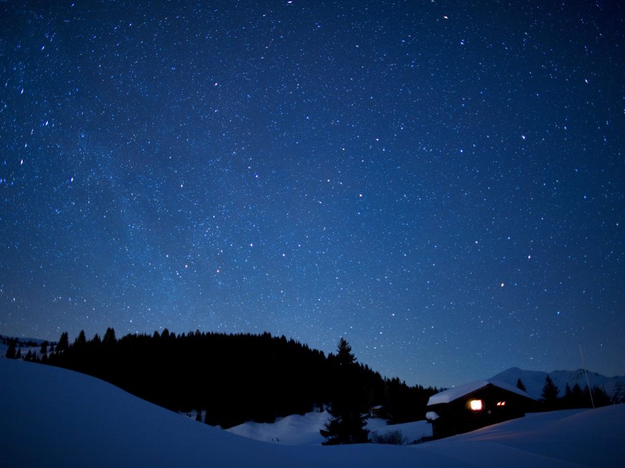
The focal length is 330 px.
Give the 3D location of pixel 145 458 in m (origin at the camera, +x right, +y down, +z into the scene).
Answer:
(-2.14, 2.89, 4.16)

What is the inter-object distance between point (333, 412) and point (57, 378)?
106 feet

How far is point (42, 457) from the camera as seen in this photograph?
11.6 ft

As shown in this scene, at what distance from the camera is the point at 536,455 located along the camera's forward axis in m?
7.85

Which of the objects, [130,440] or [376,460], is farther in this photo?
[376,460]

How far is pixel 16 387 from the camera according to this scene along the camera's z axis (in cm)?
477

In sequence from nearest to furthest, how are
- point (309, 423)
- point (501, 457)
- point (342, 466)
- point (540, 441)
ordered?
point (342, 466), point (501, 457), point (540, 441), point (309, 423)

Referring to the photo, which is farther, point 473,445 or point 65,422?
point 473,445

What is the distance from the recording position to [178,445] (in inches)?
187

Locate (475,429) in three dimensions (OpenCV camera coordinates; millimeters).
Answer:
(12719, 15537, 26295)

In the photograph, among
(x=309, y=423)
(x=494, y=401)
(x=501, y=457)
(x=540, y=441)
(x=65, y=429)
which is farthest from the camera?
(x=309, y=423)

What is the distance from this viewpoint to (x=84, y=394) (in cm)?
534

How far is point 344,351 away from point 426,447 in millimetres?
28923

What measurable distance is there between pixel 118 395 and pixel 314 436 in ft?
187

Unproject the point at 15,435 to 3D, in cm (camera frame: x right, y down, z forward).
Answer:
(-345, 235, 374)

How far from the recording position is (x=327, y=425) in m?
33.3

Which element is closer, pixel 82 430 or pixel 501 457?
pixel 82 430

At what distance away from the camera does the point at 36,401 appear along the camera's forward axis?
4.58 m

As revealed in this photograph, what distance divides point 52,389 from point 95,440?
1584mm

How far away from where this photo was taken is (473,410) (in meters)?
27.5

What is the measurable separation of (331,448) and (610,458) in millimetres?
7413

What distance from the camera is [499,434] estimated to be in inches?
616

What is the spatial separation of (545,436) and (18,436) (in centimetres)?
1465
